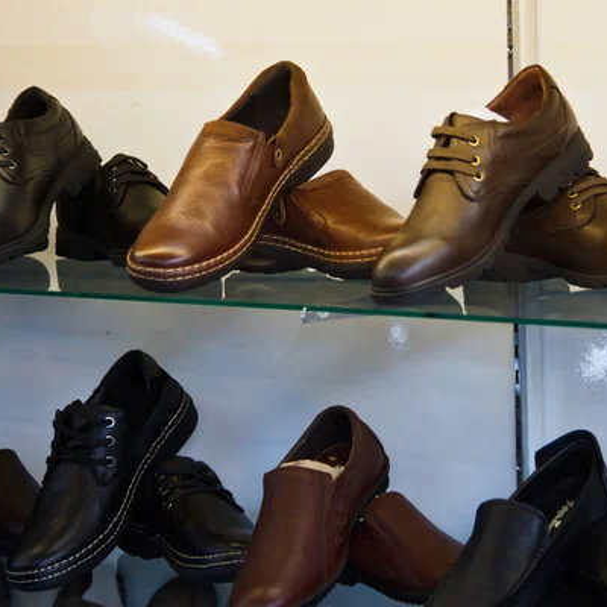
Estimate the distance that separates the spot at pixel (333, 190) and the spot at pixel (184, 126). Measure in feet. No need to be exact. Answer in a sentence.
I'd say 1 foot.
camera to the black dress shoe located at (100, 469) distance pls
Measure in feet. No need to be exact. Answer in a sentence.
That's 5 feet.
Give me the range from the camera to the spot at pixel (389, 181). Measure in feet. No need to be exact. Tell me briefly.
Maybe 5 feet.
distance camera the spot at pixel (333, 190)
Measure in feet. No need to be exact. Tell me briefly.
5 feet.
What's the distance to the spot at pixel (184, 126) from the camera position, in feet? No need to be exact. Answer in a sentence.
It's about 5 feet away.
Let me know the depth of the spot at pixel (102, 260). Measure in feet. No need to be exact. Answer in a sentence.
I'd say 5 feet.
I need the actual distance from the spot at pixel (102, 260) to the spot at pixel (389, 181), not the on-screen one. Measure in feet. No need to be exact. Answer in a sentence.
It's about 1 foot.
